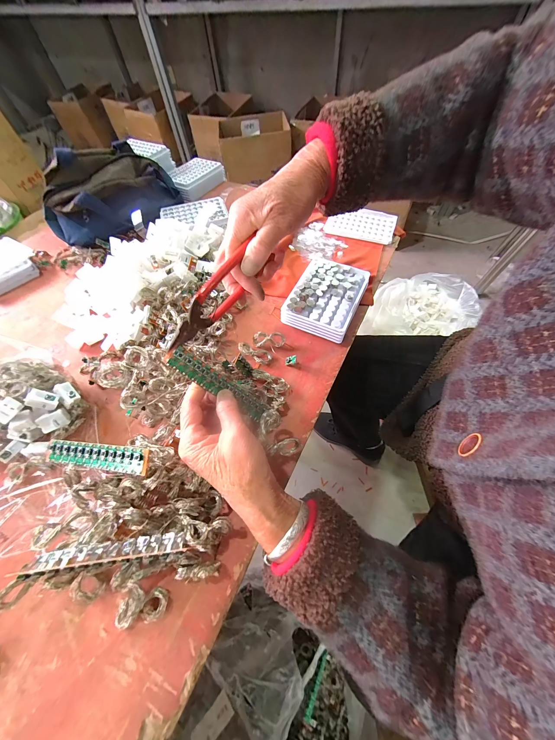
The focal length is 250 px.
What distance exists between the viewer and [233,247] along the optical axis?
230 mm

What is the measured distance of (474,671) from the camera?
0.171 m

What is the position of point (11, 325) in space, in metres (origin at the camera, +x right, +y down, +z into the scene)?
(-0.432, -0.072, 0.404)

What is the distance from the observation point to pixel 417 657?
18.0 centimetres

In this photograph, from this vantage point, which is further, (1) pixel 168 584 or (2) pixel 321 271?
(2) pixel 321 271

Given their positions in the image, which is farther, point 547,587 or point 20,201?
point 20,201

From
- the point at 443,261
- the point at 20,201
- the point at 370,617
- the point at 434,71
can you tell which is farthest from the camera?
the point at 20,201

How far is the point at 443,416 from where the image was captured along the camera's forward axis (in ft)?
0.840

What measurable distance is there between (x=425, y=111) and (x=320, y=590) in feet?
1.321

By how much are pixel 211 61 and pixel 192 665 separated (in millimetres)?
2379

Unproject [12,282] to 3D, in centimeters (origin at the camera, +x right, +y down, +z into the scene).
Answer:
(-47.4, -15.7, 44.4)

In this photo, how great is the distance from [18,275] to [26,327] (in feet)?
0.430

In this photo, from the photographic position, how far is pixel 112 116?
158.2cm

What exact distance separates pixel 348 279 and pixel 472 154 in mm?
177

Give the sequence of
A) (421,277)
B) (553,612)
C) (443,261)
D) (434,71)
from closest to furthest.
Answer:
1. (553,612)
2. (434,71)
3. (421,277)
4. (443,261)

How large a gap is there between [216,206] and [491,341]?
506mm

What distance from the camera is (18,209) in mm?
1363

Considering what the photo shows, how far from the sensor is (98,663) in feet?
0.681

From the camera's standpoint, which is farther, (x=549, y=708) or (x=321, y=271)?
(x=321, y=271)

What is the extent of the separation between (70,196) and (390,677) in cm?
74.0

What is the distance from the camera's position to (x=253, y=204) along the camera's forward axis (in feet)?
0.716

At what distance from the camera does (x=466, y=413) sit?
230 mm

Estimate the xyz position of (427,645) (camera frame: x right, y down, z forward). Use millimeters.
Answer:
(112, 206, 185)
